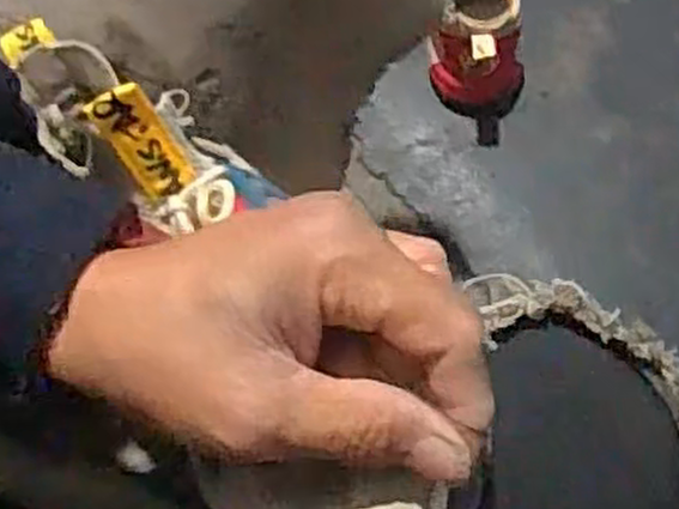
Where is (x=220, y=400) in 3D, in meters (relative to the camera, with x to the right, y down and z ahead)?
(-0.031, 0.039, 0.249)

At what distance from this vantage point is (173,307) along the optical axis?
0.845ft

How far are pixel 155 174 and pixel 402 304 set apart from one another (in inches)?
4.45

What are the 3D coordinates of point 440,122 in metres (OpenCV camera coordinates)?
(0.091, -0.118, 0.814)

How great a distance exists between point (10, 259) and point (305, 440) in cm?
18.6

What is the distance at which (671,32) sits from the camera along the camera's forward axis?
2.745 ft

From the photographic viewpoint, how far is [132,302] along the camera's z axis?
0.27 meters

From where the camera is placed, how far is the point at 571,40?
832 millimetres

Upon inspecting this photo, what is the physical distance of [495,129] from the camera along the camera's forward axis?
2.668 ft

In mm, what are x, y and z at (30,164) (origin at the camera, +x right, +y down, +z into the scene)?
(-122, -36, 383)

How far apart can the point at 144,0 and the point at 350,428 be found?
267 mm

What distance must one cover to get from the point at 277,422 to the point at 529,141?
611mm

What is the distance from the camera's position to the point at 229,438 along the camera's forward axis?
0.25m

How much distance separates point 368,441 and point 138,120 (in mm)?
133

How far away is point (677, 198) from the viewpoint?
79.3cm

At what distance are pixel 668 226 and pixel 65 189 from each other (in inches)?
22.47

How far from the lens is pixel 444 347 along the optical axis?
0.26 m

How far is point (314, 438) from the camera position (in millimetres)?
253
